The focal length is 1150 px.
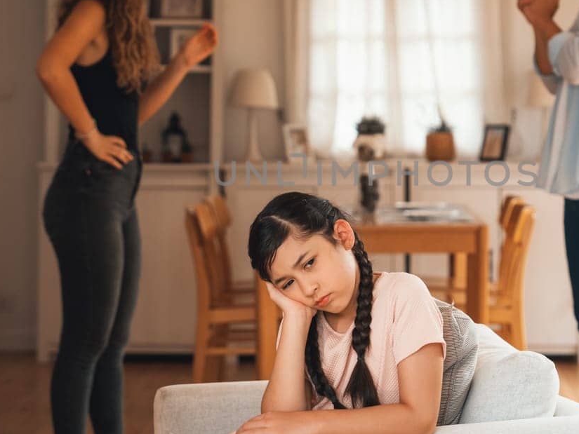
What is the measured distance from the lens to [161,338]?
5.63 metres

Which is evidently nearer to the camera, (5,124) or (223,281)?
(223,281)

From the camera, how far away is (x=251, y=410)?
206 centimetres

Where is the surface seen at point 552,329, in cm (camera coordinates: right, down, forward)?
(125, 54, 545)

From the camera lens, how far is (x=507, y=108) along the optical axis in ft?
18.7

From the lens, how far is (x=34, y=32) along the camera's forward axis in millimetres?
5916

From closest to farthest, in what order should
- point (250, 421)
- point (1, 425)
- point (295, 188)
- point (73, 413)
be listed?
point (250, 421) → point (73, 413) → point (1, 425) → point (295, 188)

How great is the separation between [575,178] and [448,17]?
275cm

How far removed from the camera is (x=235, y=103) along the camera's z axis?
221 inches

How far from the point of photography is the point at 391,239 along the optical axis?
385 cm

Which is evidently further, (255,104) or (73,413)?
(255,104)

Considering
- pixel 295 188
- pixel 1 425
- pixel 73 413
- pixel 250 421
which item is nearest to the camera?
pixel 250 421

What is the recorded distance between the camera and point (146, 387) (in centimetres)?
506

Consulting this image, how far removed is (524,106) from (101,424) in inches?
122

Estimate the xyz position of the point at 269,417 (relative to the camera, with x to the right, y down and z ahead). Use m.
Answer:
(-0.03, 0.29, 1.66)

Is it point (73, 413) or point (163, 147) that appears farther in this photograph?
point (163, 147)

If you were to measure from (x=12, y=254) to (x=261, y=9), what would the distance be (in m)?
1.79

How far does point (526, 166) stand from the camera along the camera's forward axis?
549cm

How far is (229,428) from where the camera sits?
2.06 metres

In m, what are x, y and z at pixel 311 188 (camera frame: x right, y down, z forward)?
(0.11, -0.14, 5.55)

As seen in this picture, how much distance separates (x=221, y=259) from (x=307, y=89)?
4.55 feet

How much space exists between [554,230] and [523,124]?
632 millimetres

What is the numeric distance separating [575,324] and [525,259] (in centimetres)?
125
